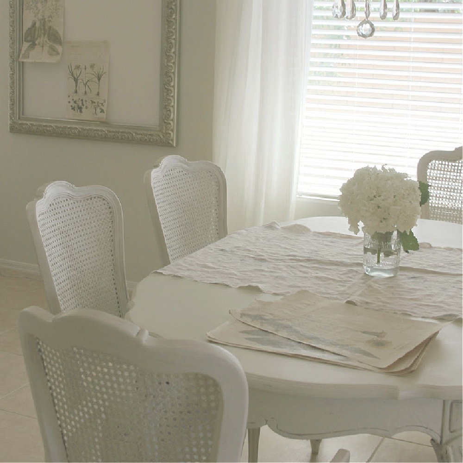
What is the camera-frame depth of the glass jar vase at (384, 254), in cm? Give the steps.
Edge pixels: (382, 233), (382, 277)
True size across the line of sight ~ 12.3 cm
Size in the image = 277 - 233 = 44 px
Focal length ~ 680 px
Depth = focal length * true size / size in the image = 680 * 12.3 / 44 = 190.1 cm
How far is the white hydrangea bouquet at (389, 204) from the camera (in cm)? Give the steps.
Edge pixels: (340, 189), (419, 217)
True size across the line of sight ~ 22.6 cm
Size in the image = sqrt((419 - 340)**2 + (217 - 189)**2) = 84 px
Depth = focal length * true size / size in the image = 680 * 22.6 / 84 = 183.0 cm
